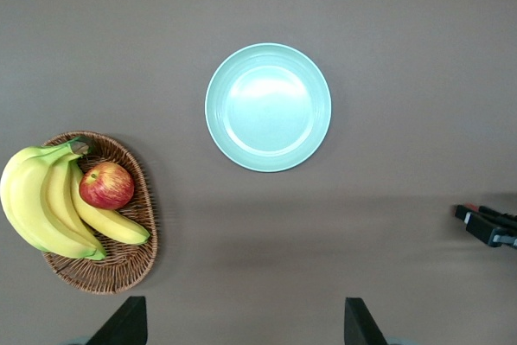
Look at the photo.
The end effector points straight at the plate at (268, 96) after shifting 1.0 cm to the right and 15.9 cm up.
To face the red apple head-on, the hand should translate 23.2 cm to the left and 1.8 cm up.
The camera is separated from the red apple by 49.9 cm.
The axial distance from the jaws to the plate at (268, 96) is 38.9 cm.
